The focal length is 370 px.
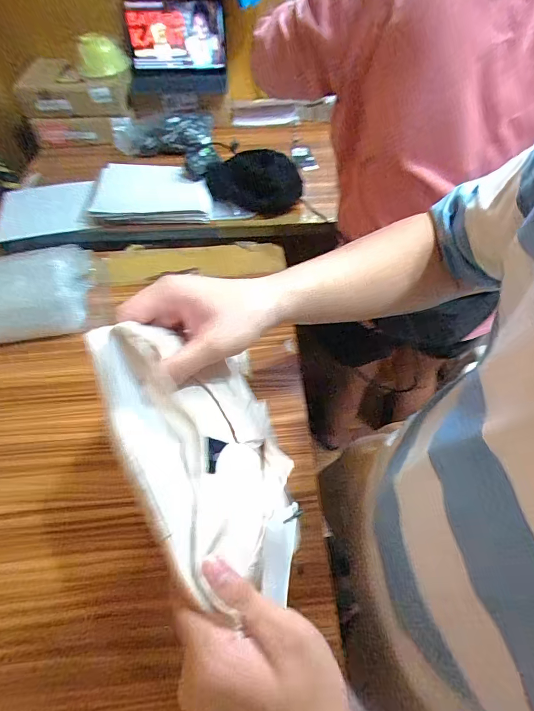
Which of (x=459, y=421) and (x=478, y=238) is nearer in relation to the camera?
(x=459, y=421)

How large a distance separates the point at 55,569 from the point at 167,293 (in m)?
0.385

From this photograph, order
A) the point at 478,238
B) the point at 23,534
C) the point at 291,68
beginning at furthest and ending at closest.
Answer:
the point at 291,68 > the point at 23,534 > the point at 478,238

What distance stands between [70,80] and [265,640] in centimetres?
121.2

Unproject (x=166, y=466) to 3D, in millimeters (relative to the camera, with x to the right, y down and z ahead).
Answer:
(-66, 73, 244)

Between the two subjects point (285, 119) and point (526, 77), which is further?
point (285, 119)

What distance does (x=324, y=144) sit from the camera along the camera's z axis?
1036 mm

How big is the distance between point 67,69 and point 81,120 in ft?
0.370

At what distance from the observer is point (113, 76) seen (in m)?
0.959

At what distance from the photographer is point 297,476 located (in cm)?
50.3

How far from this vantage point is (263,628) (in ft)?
0.670

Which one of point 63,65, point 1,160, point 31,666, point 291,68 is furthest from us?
point 1,160

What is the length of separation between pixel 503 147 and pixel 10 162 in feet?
4.049

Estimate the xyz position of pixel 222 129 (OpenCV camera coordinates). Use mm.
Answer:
(-127, -645, 1059)

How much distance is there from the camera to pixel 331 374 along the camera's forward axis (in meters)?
0.967

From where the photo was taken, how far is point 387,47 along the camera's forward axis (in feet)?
1.415

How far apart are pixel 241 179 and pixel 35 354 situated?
58.6cm

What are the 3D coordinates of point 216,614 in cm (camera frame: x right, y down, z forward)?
(-2.8, 14.4, 20.6)

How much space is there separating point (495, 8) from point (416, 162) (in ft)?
0.520

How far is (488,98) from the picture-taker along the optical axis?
42.8 cm

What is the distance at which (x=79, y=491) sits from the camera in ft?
1.622

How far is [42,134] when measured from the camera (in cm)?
100.2
